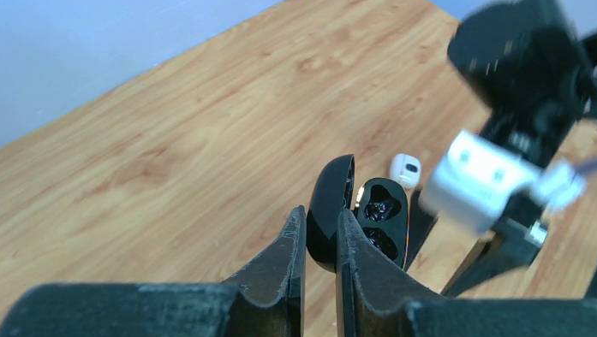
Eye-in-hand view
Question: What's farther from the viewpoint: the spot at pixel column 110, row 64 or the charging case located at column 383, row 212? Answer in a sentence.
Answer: Measured from the camera, the farther of the spot at pixel column 110, row 64 and the charging case located at column 383, row 212 is the spot at pixel column 110, row 64.

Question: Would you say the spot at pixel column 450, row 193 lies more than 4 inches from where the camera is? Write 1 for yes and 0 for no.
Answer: 1

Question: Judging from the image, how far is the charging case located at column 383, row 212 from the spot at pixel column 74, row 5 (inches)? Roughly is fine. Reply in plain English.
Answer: Straight-line distance, the charging case located at column 383, row 212 to the spot at pixel column 74, row 5: 19 inches.

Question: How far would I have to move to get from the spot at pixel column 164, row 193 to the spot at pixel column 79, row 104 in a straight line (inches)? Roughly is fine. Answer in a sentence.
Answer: The segment joining the spot at pixel column 164, row 193 and the spot at pixel column 79, row 104 has a length of 8 inches.

